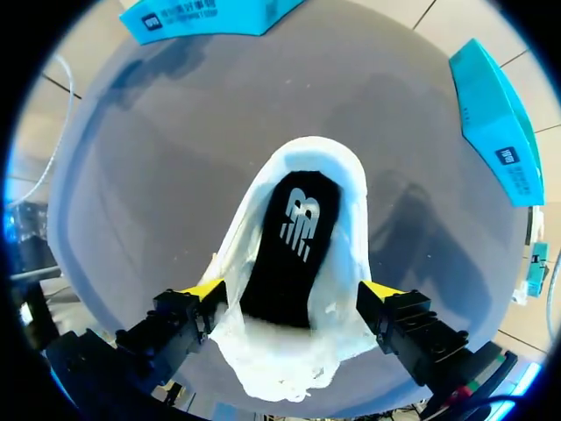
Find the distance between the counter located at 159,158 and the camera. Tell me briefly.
That's 7.4 inches.
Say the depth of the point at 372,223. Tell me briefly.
Looks like 8.0 inches.
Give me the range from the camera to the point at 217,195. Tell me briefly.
Close to 7.6 inches.
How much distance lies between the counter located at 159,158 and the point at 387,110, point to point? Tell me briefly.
Looks like 12.5 inches.
